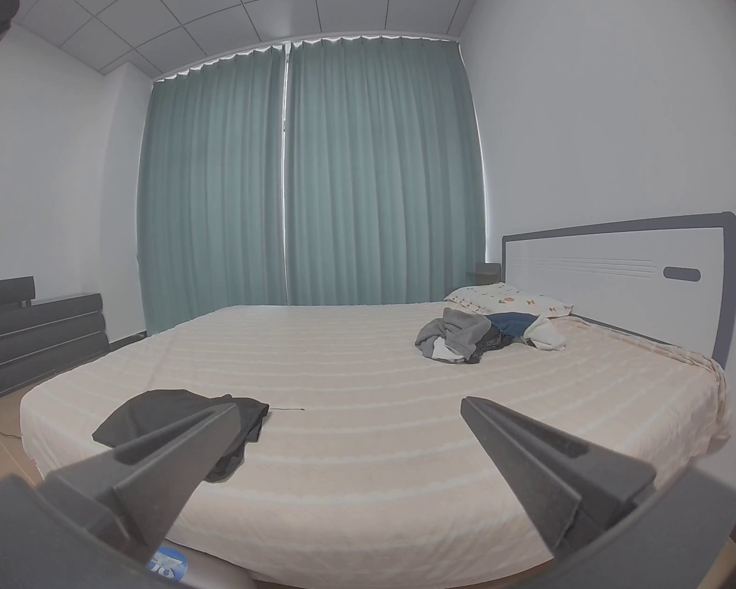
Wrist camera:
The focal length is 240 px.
I need to know which is nearer the camera, the spot at [509, 309] or the spot at [483, 334].
The spot at [483, 334].

Which one is deeper in the image, the spot at [340, 462] or the spot at [316, 273]?
The spot at [316, 273].

what is distance between the spot at [509, 309] and the spot at [355, 137]
(Unit: centimeters)
172.0 cm.

Check which of the spot at [291, 353] and the spot at [547, 236] is farther from the camera.
The spot at [547, 236].

Distance of the spot at [355, 137] from the lens? (Unit: centimeters)
179.8 cm.

how far away is the spot at [291, 353] from the spot at [316, 273]
(Unit: centimeters)
124.7 cm.

